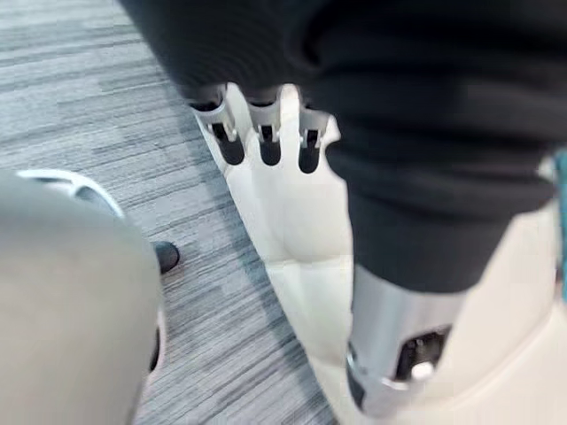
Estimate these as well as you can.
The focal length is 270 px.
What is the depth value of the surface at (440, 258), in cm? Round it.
5 cm.
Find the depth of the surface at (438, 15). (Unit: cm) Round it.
3 cm.
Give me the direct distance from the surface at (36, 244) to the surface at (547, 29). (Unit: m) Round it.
0.20 m.
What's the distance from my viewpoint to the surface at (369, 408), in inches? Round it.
3 in.
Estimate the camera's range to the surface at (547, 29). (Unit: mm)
32 mm.
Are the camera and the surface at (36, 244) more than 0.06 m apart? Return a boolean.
True
